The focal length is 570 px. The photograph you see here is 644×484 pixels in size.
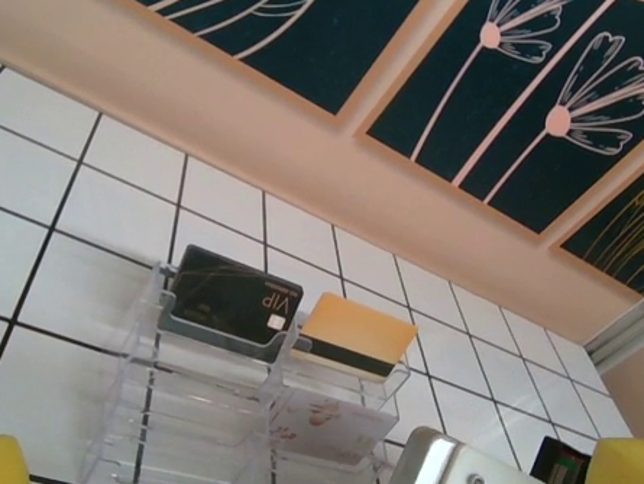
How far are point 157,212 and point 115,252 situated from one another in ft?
0.260

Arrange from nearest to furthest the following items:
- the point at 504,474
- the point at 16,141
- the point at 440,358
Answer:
1. the point at 504,474
2. the point at 16,141
3. the point at 440,358

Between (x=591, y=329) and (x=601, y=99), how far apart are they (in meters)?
0.421

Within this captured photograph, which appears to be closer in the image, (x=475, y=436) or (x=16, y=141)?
(x=16, y=141)

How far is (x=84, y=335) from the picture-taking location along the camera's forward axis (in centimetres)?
39.2

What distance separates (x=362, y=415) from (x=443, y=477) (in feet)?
0.597

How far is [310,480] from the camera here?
0.419 metres

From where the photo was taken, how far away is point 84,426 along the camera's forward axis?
34.5 centimetres

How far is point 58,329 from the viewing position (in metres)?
0.382

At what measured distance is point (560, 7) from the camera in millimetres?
616

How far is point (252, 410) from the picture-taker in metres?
0.432

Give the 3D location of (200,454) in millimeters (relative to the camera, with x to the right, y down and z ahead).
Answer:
(-82, 144, 380)

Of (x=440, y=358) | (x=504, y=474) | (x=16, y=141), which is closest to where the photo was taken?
(x=504, y=474)

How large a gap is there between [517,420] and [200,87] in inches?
20.19

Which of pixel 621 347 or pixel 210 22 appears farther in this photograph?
pixel 621 347

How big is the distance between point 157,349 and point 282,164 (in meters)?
0.333

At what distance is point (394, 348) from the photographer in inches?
16.73

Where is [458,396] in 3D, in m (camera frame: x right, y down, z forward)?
(0.145, 0.165, 0.613)

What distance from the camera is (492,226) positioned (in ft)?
2.591

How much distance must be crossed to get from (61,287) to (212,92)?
0.303 m

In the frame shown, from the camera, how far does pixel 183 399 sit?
0.403m

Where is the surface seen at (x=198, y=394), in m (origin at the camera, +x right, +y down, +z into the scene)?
(-0.090, 0.112, 0.413)

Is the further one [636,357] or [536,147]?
[636,357]
